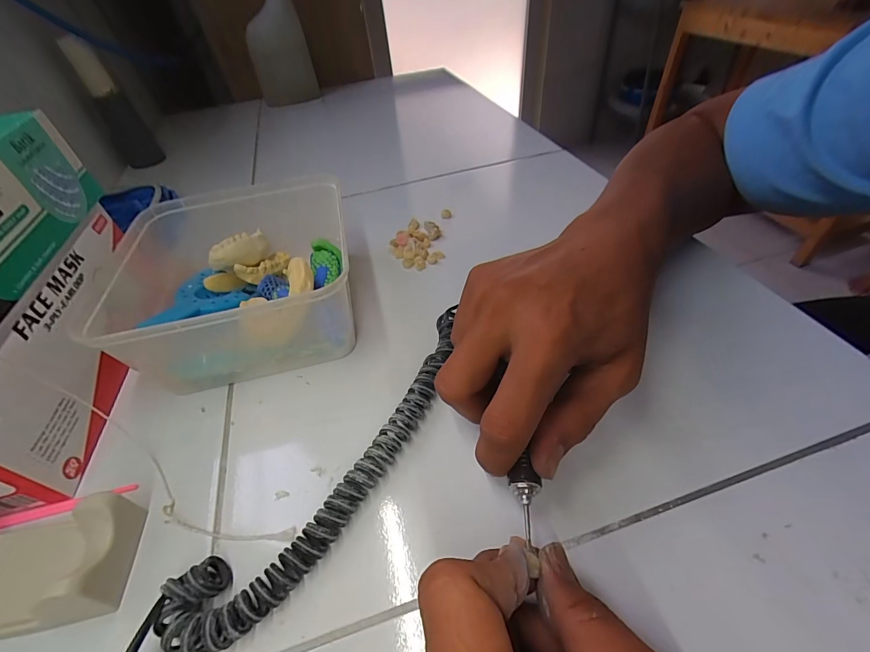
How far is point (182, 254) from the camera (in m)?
0.254
